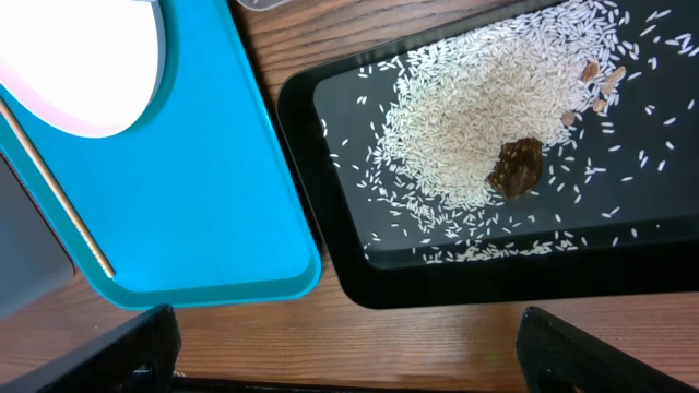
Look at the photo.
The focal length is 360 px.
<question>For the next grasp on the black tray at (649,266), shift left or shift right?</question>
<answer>Right.</answer>
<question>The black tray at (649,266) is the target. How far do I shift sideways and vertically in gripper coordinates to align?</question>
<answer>20.2 cm right; 7.0 cm down.</answer>
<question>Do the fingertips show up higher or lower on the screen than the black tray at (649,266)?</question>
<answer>Lower.</answer>
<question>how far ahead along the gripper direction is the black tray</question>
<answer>12.4 cm.</answer>
